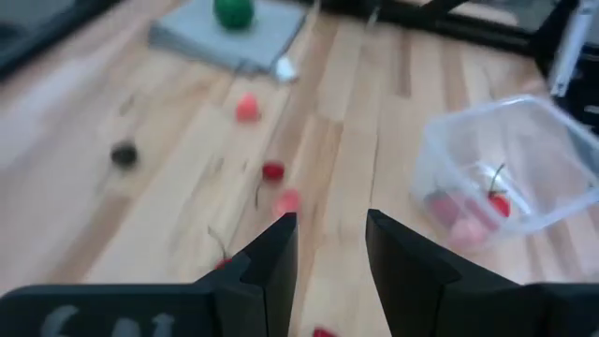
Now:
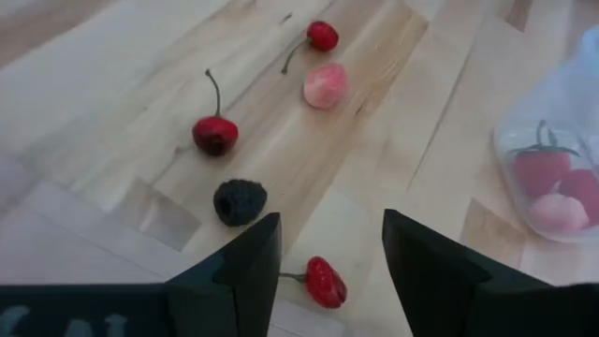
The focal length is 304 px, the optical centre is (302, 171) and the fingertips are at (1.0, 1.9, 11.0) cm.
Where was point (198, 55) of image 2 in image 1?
[198, 219]
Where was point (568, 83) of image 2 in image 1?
[432, 153]
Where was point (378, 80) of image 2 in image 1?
[320, 183]
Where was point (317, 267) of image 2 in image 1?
[320, 332]
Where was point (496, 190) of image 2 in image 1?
[426, 227]
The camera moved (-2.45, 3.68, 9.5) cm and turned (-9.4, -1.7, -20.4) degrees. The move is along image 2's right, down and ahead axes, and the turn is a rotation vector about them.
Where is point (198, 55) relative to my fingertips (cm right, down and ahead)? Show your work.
In image 1: (198, 219)
Lens distortion: small
With the camera's turn undone = (198, 219) rotated by (9.4, 1.7, 20.4) degrees = (207, 132)
Shift in y = 132 - 55 = 77 px
Pixels from centre = 132 - 171 = -39 px
Depth = (focal length · move down - pixels from centre · move ahead) / shift = (304 · 3.68 - (-39) · 9.5) / 77 = (1118.72 - (-370.5)) / 77 = 1489.22 / 77 = 19.3 cm
Right of the camera = (x - centre x) · depth / focal length = (198 - 302) · 19.3 / 304 = -6.6 cm
Down from the camera = (y - centre y) · depth / focal length = (55 - 171) · 19.3 / 304 = -7.4 cm
Offset = (right, down, depth) - fingertips = (-6.6, -7.4, 19.3) - (1.0, 1.9, 11.0) = (-7.6, -9.3, 8.3) cm
Is that point where the fingertips would close? no
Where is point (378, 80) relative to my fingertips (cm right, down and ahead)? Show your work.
In image 1: (320, 183)
Lens distortion: small
With the camera's turn undone = (320, 183) rotated by (9.4, 1.7, 20.4) degrees = (333, 141)
Shift in y = 141 - 80 = 61 px
Pixels from centre = 141 - 171 = -30 px
Depth = (focal length · move down - pixels from centre · move ahead) / shift = (304 · 3.68 - (-30) · 9.5) / 61 = (1118.72 - (-285)) / 61 = 1403.72 / 61 = 23.0 cm
Right of the camera = (x - centre x) · depth / focal length = (378 - 302) · 23.0 / 304 = 5.8 cm
Down from the camera = (y - centre y) · depth / focal length = (80 - 171) · 23.0 / 304 = -6.9 cm
Offset = (right, down, depth) - fingertips = (5.8, -6.9, 23.0) - (1.0, 1.9, 11.0) = (4.8, -8.8, 12.0) cm
Is that point where the fingertips would close? no
